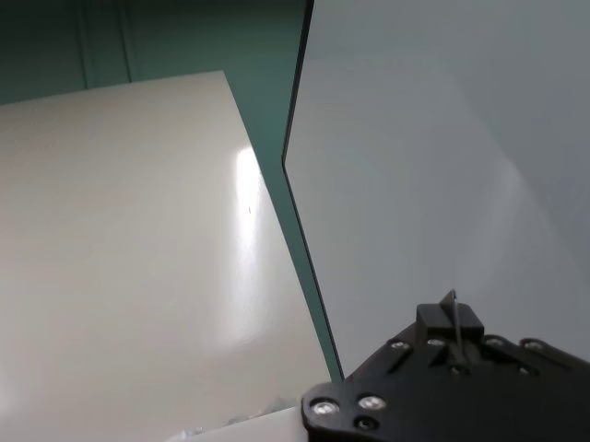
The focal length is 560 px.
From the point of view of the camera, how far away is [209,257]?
1333 mm

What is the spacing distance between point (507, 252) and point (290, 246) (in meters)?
1.306

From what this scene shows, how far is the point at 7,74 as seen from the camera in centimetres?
172.2

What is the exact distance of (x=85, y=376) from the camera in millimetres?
1122

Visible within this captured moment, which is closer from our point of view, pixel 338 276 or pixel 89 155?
pixel 338 276

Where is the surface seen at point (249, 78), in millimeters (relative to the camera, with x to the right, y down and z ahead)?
(-181, -501, 1870)

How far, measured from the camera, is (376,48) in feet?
1.502

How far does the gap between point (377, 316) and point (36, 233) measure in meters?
1.036

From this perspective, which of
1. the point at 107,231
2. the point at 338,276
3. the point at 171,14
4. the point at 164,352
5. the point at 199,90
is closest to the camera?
the point at 338,276

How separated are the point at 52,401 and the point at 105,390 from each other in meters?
0.098

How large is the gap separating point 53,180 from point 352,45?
1151 millimetres

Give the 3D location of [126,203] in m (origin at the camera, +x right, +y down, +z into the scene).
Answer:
(-0.445, -0.062, 1.412)

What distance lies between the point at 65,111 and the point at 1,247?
0.481 m

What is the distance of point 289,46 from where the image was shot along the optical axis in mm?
1956

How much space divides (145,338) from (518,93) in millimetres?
1044

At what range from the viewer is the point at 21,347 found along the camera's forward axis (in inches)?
45.19

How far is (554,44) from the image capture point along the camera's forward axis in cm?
26.0

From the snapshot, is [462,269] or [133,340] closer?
[462,269]

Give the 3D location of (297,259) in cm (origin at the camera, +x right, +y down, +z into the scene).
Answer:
(-1.8, 8.9, 160.0)

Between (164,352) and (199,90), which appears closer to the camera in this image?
(164,352)

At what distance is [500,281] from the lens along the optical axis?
0.339 metres

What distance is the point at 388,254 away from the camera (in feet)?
1.692

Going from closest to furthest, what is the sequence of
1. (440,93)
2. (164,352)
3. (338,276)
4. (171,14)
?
(440,93) → (338,276) → (164,352) → (171,14)
